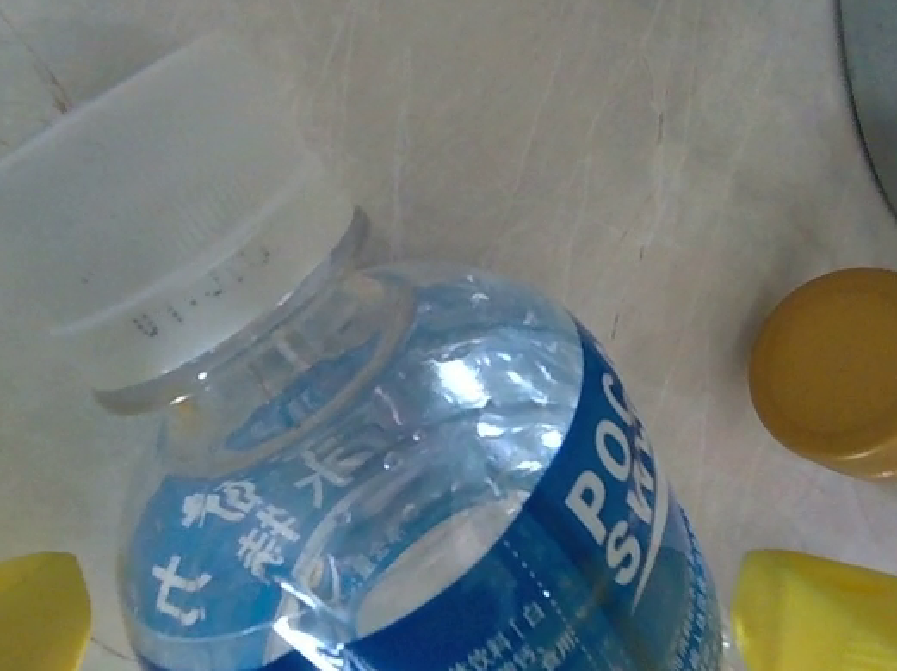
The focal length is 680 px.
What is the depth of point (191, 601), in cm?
6.8
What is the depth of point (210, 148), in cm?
9.4
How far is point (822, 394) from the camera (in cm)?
13.0
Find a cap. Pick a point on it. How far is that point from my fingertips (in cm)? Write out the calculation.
Where the fingertips would meet: pixel (409, 588), depth ~ 9.3 cm
Cap: pixel (162, 217), depth ~ 9.4 cm
Forward = object depth - fingertip depth = 9.4 - 9.3 = 0.1 cm
Right of the fingertips ~ -3.4 cm
Down from the fingertips ~ -5.1 cm
Total distance = sqrt(forward**2 + right**2 + down**2) = sqrt(0.1**2 + (-3.4)**2 + (-5.1)**2) = 6.1 cm
